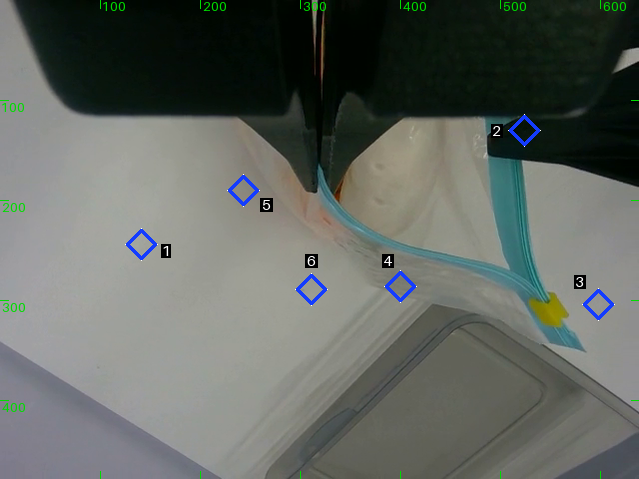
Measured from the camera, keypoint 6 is 43.5 cm away.
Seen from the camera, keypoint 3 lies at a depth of 43.5 cm.
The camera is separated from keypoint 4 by 42.4 cm.
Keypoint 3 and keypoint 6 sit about 32.4 cm from each other.
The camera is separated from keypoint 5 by 39.2 cm.
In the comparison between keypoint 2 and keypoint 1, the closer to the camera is keypoint 2.
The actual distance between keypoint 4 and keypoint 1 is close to 28.3 cm.
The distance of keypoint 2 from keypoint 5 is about 29.1 cm.
